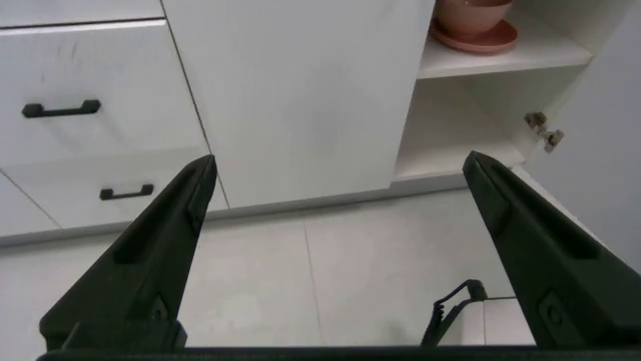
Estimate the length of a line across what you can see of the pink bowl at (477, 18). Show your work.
Real size ≈ 12.3 cm
Opposite edges: (437, 18), (502, 18)
Size in the image = 502 − 437 = 65 px
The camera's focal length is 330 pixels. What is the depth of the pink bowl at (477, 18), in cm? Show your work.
Distance from the camera = focal length × real size ÷ size in the image = 330 × 12.3 ÷ 65 = 62.4 cm
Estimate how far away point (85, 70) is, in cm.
46.2
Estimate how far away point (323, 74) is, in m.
0.540
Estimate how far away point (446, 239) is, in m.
0.834
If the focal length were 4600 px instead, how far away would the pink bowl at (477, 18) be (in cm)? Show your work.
Distance from the camera = focal length × real size ÷ size in the image = 4600 × 12.3 ÷ 65 = 870.5 cm
